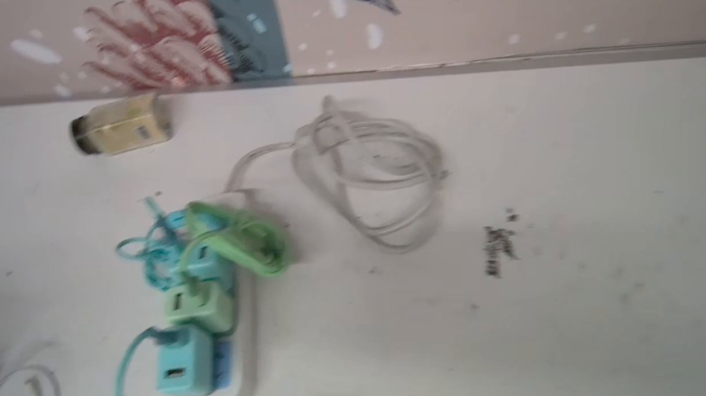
Q: Picture the camera frozen in place: which way must the teal adapter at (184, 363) move to reach the horizontal centre of the image?
A: Right.
Q: left or right: which way should the green plug move to be centred horizontally in the shot?
A: Right.
